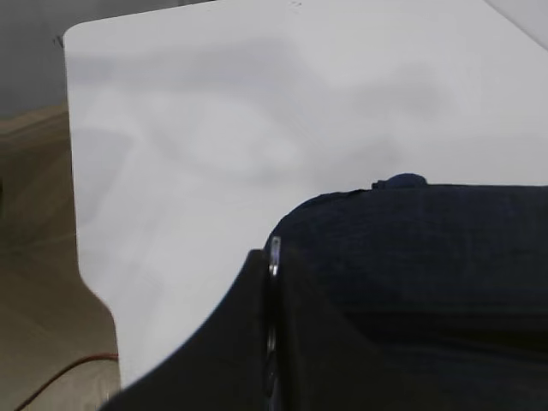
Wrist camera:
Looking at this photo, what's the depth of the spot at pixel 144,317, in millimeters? 346
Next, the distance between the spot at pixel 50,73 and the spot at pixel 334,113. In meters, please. 0.978
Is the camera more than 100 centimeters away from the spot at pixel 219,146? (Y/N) N.
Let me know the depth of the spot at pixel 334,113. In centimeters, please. 50.8
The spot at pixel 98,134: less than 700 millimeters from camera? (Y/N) Y.
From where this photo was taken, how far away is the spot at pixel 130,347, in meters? 0.331
